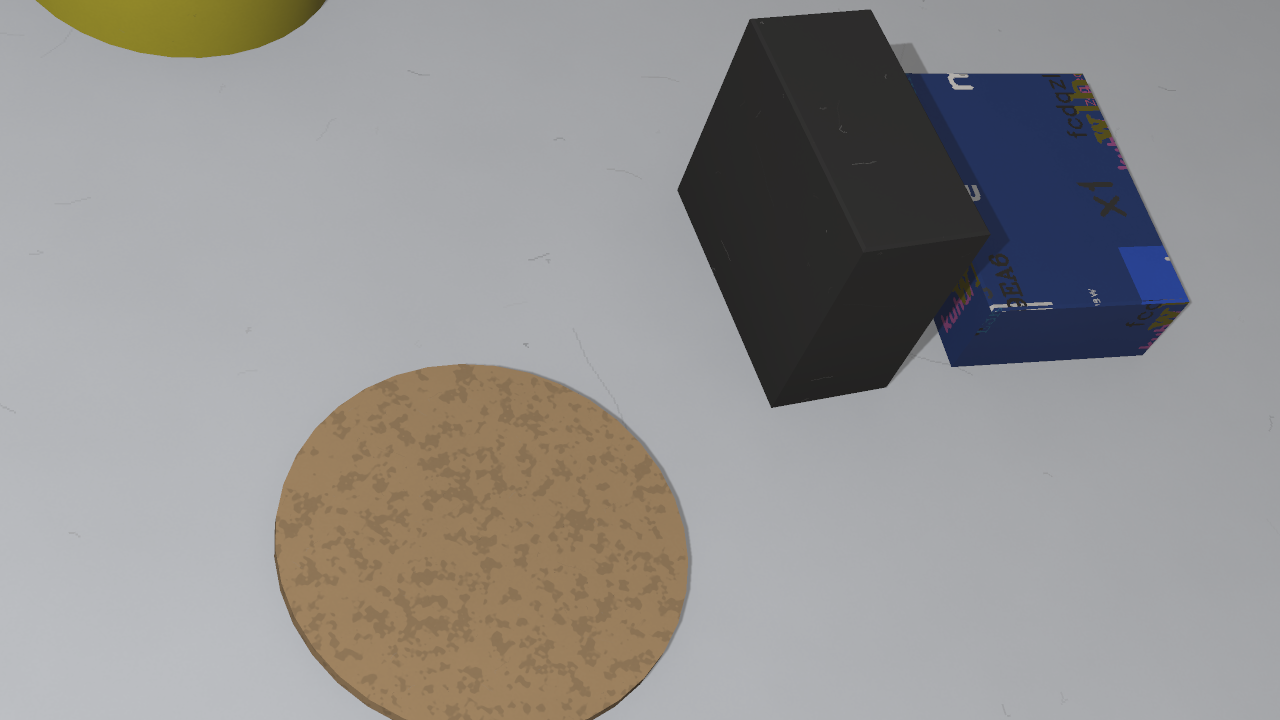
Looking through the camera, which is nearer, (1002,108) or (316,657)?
(316,657)

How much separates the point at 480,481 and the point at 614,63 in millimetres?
163

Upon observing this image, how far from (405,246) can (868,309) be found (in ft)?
0.428

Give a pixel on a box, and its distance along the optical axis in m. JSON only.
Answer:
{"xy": [1046, 225], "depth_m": 0.501}

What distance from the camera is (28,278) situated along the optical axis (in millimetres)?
440

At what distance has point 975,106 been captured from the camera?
1.711 feet

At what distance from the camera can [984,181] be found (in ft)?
1.655

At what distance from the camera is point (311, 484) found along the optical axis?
42.3 cm

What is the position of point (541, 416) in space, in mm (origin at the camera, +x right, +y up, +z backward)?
(-26, -15, -451)

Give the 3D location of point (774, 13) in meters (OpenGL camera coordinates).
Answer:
(0.045, 0.116, -0.567)

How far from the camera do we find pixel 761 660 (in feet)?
1.418

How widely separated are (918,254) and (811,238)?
1.14 inches

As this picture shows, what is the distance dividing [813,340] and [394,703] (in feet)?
0.471

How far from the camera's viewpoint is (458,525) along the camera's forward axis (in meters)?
0.427

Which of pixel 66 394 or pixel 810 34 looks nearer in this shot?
pixel 66 394

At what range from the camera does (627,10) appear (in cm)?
55.0

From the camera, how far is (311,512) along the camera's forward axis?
419 millimetres

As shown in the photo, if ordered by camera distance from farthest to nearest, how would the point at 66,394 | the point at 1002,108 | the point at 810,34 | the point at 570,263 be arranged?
1. the point at 1002,108
2. the point at 570,263
3. the point at 810,34
4. the point at 66,394
